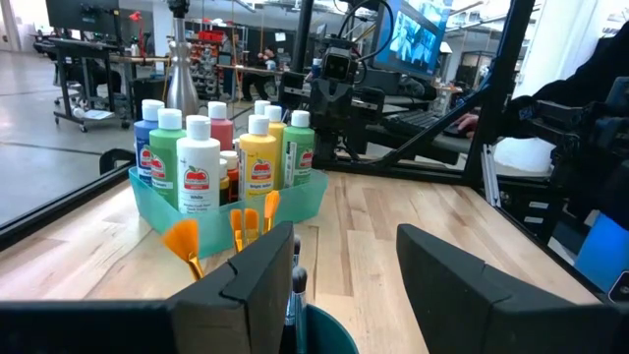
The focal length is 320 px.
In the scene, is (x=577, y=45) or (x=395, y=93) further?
(x=577, y=45)

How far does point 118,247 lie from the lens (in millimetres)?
324

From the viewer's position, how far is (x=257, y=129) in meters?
0.401

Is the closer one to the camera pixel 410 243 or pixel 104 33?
pixel 410 243

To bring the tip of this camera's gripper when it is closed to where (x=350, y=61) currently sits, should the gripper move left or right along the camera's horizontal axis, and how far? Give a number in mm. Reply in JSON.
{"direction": "right", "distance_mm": 42}

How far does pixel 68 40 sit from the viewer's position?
2503 millimetres

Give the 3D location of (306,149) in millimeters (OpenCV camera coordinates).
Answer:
(-16, -44, 462)

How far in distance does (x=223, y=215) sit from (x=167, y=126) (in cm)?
12.5

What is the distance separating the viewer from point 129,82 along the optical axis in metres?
2.847

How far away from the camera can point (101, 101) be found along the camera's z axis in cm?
293.7

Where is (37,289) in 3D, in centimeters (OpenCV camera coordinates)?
(-23.7, 9.3, 26.7)

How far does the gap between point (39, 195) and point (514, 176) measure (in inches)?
90.91

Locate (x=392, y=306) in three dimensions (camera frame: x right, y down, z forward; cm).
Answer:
(7.5, 12.5, 31.5)

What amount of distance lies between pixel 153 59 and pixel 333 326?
3.219 metres

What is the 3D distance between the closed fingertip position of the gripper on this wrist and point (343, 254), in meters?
0.281

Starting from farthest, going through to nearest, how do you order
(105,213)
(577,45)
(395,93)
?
1. (577,45)
2. (395,93)
3. (105,213)

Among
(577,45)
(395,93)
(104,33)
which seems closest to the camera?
(395,93)

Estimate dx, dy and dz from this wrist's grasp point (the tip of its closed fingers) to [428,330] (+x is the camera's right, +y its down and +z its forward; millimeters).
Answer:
(19, 21, -26)

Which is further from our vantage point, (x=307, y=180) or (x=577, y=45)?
(x=577, y=45)

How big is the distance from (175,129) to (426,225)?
0.364 m

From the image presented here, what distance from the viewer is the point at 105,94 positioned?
298.7 cm

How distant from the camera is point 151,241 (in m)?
0.339

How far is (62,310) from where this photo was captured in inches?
1.38

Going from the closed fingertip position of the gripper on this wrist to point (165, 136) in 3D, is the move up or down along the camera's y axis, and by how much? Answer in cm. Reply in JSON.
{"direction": "up", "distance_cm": 7.0}

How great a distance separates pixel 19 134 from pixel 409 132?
10.101 ft

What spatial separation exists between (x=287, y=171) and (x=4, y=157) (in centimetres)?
265.6

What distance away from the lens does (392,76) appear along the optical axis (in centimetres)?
97.5
